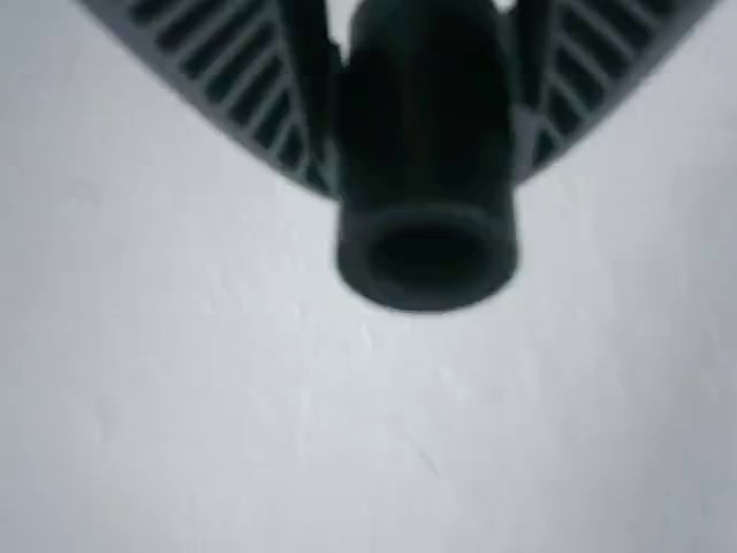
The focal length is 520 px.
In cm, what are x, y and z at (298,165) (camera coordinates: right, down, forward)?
(-1.1, -1.8, 9.1)

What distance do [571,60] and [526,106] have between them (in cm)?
1.1

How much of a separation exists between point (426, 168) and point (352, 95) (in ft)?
0.071

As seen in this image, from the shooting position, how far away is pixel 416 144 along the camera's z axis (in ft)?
0.249

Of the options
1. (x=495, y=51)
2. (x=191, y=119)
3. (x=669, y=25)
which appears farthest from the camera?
(x=191, y=119)

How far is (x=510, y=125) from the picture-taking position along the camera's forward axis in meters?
0.083

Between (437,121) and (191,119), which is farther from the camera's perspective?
(191,119)

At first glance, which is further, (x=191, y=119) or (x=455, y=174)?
(x=191, y=119)

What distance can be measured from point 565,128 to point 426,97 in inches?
0.87

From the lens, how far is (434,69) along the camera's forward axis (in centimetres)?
8.0

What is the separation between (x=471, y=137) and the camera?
77mm

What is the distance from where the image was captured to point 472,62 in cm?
8.1

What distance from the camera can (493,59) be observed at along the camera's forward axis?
8.3 cm

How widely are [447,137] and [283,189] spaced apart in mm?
221

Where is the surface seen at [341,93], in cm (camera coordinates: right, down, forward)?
(-0.3, -2.9, 8.8)

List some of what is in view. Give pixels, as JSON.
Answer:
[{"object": "mat", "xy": [174, 403]}, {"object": "black sleeve", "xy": [426, 230]}]

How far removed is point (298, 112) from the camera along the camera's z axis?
8.1cm

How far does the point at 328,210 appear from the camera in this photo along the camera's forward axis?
28.6cm
